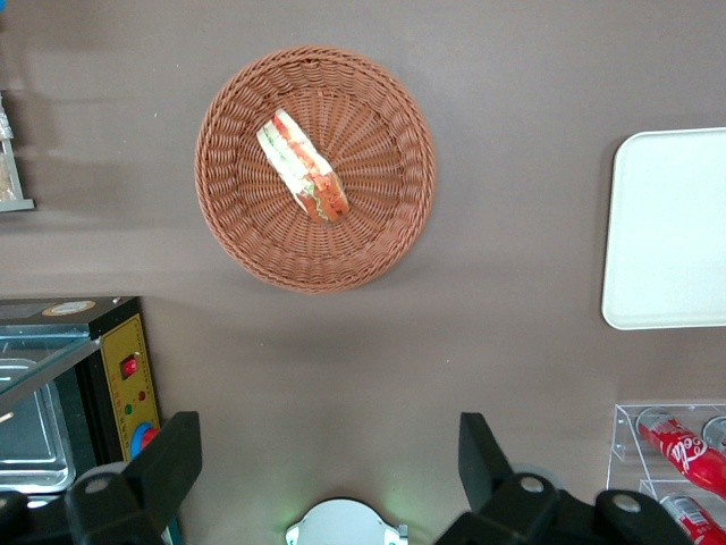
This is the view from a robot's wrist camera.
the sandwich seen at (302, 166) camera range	474 mm
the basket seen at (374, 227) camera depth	587 mm
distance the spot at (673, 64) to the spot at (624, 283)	278 mm
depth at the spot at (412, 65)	549 mm
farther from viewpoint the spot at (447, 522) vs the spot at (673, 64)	the spot at (447, 522)
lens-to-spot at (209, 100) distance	569 mm
